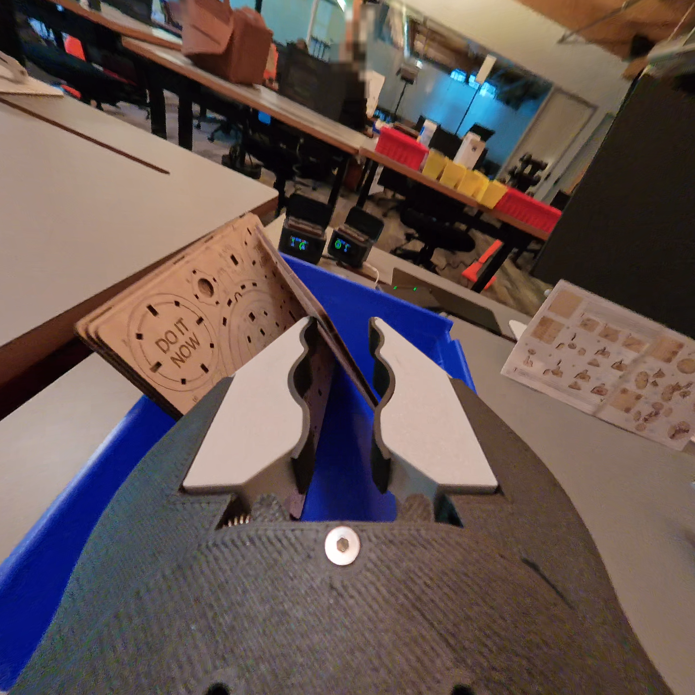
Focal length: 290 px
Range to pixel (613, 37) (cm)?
455.0 cm
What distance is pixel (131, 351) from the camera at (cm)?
13.2 cm
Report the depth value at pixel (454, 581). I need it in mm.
46 mm
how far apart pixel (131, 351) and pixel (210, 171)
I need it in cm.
62.1 cm
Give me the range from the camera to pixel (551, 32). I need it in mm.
4780 mm
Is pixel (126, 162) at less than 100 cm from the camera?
Yes
